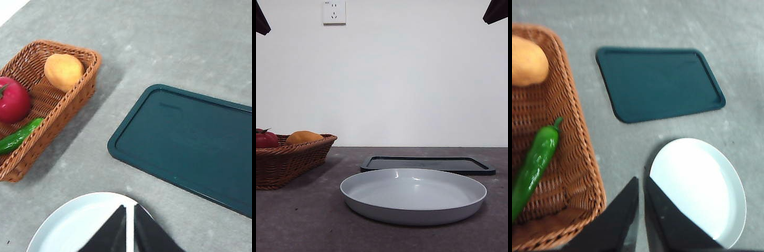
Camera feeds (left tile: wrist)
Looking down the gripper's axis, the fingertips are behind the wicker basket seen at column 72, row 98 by 0.348m.
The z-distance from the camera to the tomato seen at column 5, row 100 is 0.488m.
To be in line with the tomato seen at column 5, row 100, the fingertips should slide 0.215m to the left.
